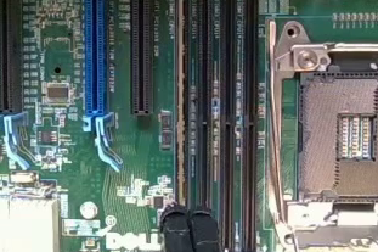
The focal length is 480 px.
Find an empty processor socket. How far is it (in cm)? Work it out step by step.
Position in the image: (355, 138)
Opposite edges: (356, 202), (358, 73)
Span in pixels = √((358 − 356)² + (202 − 73)²) = 129 px
Physical span ≈ 5.7 cm
Depth = focal length × physical span / span in pixels = 480 × 5.7 / 129 = 21.2 cm
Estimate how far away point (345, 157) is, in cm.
21.5
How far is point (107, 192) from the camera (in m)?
0.23
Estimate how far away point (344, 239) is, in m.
0.21
